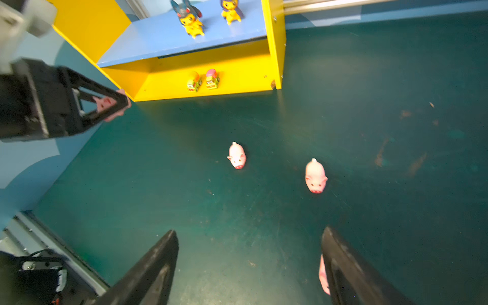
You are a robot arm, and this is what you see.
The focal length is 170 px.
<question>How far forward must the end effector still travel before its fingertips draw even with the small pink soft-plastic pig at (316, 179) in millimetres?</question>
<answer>167</answer>
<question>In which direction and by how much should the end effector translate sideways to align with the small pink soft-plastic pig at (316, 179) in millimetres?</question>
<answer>right: 117</answer>
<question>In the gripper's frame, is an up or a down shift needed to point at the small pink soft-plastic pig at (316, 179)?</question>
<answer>down</answer>
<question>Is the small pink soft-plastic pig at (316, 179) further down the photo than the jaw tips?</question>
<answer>no</answer>
